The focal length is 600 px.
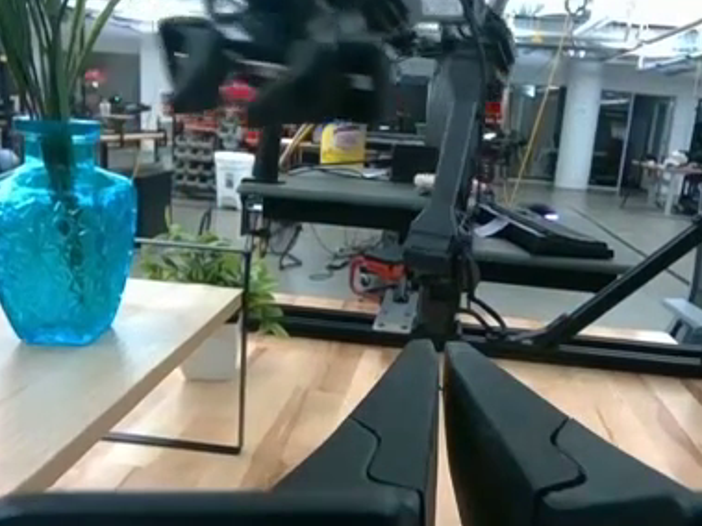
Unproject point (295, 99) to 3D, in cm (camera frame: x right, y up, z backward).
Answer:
(-3.7, 11.0, -40.6)

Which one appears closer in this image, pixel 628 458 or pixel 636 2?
pixel 628 458

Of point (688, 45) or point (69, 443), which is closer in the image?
point (69, 443)

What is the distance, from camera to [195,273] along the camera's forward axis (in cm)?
62.5

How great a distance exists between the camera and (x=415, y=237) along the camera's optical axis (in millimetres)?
724

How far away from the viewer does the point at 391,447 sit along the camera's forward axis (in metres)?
0.066

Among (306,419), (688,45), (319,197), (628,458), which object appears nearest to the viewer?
(628,458)

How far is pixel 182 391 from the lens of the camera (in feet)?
2.090

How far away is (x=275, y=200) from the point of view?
116.4cm

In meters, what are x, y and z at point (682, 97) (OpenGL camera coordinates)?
(2.226, 1.113, -3.875)

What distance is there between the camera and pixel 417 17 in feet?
1.850

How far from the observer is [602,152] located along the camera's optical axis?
4.039 metres

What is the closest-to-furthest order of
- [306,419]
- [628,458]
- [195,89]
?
[628,458] < [195,89] < [306,419]

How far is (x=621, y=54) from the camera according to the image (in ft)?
12.844

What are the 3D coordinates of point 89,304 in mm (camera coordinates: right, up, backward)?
(-151, -24, -357)

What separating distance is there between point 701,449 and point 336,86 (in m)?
0.499

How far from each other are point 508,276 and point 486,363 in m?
1.137

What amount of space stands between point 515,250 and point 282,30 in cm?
89.5

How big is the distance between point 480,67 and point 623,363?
41.5 cm

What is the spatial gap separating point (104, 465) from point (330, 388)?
0.245m

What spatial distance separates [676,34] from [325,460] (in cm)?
457.5

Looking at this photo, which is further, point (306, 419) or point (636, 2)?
point (636, 2)

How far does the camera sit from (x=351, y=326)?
31.51 inches
